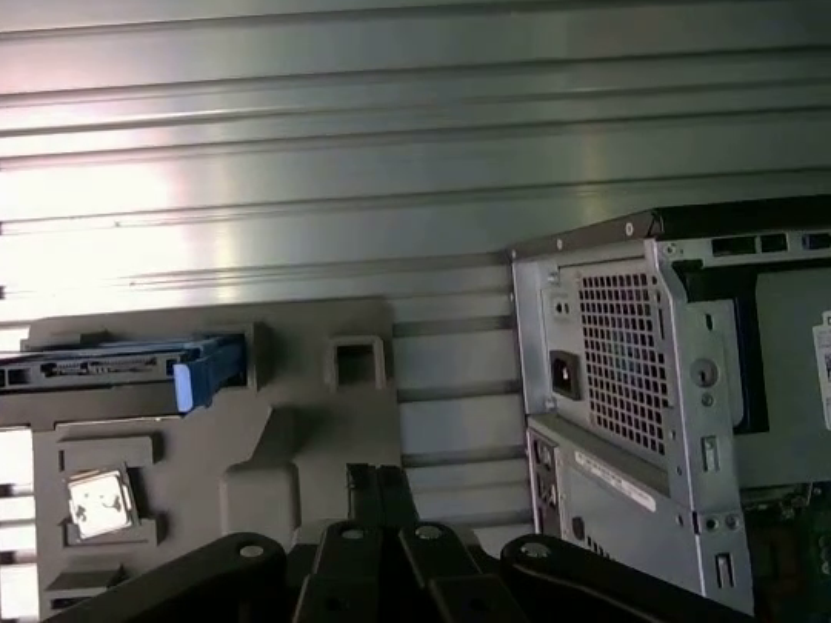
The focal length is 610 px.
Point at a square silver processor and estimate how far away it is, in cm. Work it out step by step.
Position in the image: (100, 499)
Edges: (69, 510), (132, 494)
Span in the image = √((132 - 69)² + (510 - 494)²) = 65 px
True span ≈ 3.6 cm
Depth = focal length · true span / span in the image = 610 · 3.6 / 65 = 33.8 cm
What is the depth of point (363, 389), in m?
0.366
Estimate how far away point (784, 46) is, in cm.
39.1
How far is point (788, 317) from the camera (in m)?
0.217
